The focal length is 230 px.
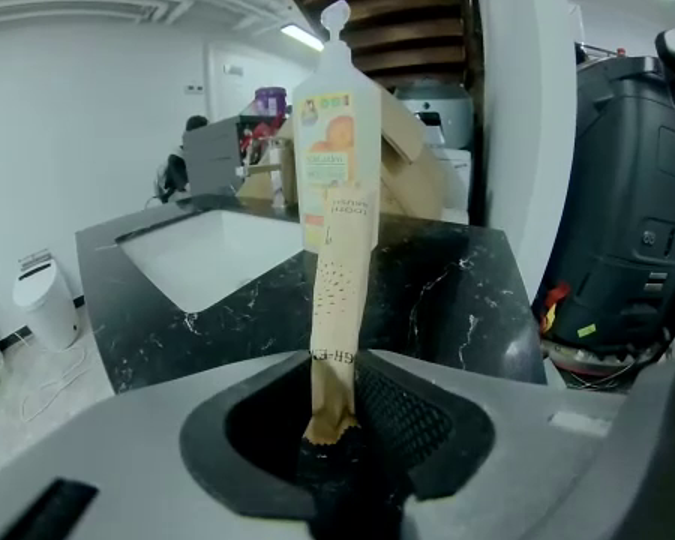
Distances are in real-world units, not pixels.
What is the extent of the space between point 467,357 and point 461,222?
2.261 ft

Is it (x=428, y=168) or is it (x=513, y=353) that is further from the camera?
(x=428, y=168)

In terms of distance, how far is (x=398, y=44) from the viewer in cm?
137.2

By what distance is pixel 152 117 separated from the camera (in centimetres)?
154.4

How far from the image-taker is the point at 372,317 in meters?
0.212

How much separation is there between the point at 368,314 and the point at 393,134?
35.7 centimetres

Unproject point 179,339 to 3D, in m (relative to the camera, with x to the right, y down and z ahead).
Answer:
(-0.143, 0.068, 0.182)

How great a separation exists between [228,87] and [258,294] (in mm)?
3209

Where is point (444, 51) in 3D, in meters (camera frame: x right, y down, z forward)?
(0.969, -1.884, 1.326)

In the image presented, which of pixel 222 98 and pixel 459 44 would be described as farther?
pixel 222 98

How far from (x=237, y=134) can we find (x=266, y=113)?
32.0 cm

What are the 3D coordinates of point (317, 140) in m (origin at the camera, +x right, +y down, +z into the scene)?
(-0.023, -0.144, 0.225)

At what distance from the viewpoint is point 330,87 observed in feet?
0.633

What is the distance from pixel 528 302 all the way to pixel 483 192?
1.626 meters

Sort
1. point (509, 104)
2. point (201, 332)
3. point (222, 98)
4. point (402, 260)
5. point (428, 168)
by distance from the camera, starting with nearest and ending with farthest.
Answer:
1. point (201, 332)
2. point (402, 260)
3. point (428, 168)
4. point (509, 104)
5. point (222, 98)

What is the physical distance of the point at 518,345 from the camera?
0.527 feet

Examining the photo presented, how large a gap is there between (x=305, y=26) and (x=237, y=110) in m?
1.434

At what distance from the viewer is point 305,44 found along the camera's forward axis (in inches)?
111.52

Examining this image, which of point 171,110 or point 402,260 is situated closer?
point 402,260

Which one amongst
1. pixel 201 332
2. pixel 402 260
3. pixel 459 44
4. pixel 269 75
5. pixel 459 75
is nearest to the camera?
pixel 201 332

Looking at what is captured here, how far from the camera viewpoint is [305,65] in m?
3.044

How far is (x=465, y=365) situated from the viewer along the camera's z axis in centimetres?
15.5

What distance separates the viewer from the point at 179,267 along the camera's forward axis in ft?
1.133
